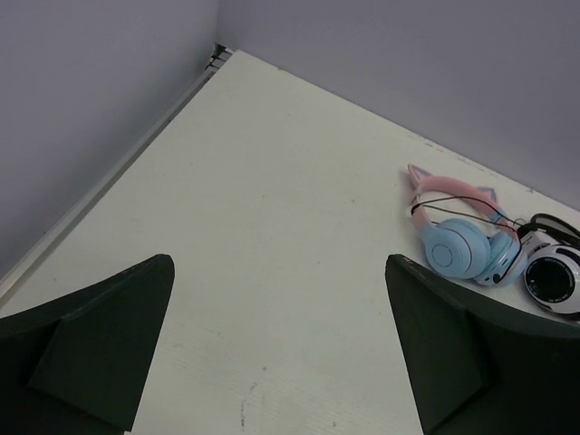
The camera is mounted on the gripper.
* **depth at the spot at (185, 43) (millimetres):** 572
* **the spot at (442, 186) z-depth (millimetres):** 616
* **estimated 3D distance, the spot at (442, 186) to the spot at (325, 298) (millimetres):** 320
* **viewer distance to the spot at (131, 353) (millimetres):** 112
* **the spot at (325, 298)-the spot at (530, 122) closer to camera:** spot at (325, 298)
* **distance from the spot at (530, 122) to the spot at (198, 201) (millimetres):** 582
* **estimated 3D distance, the spot at (185, 43) to the spot at (540, 18) (millimetres):** 538
* **the spot at (198, 201) depth from viewpoint (millimetres):** 473
